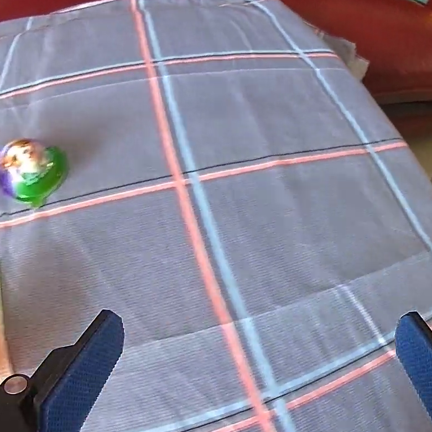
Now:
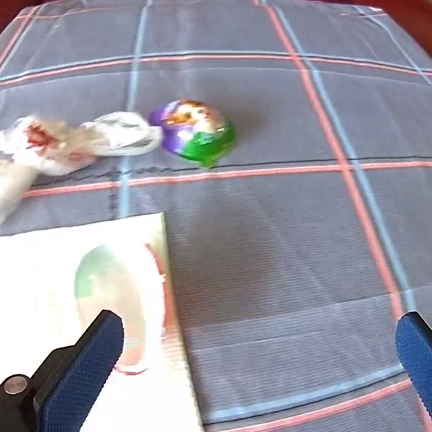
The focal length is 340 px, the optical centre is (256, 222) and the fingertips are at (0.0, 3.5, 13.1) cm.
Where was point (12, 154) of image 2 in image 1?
out of view
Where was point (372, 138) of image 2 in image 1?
[221, 142]
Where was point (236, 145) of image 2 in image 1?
[67, 177]
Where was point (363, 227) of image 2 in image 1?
[194, 250]
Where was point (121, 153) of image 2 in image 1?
out of view
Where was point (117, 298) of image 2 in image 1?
out of view
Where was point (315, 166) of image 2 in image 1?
[144, 187]
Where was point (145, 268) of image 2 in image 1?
out of view
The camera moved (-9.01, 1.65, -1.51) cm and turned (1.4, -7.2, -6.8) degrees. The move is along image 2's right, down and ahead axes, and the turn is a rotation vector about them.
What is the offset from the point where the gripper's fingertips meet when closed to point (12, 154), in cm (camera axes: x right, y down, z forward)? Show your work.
Same point in image 1: out of view, so can't triangulate
Depth ≈ 18.4 cm
Right of the camera ≈ -16.5 cm
Down from the camera ≈ -4.6 cm
Offset = (right, down, depth) - fingertips = (-16.5, -4.6, 18.4) - (0.0, 3.5, 13.1) = (-16.5, -8.1, 5.3) cm
Is that point where the fingertips would close? no
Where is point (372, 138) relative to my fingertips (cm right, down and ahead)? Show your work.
Same point in image 1: (221, 142)
Lens distortion: too large to triangulate
Depth ≈ 28.2 cm
Right of the camera ≈ 10.3 cm
Down from the camera ≈ -7.5 cm
Offset = (right, down, depth) - fingertips = (10.3, -7.5, 28.2) - (0.0, 3.5, 13.1) = (10.3, -11.0, 15.1) cm
Is that point where the fingertips would close? no
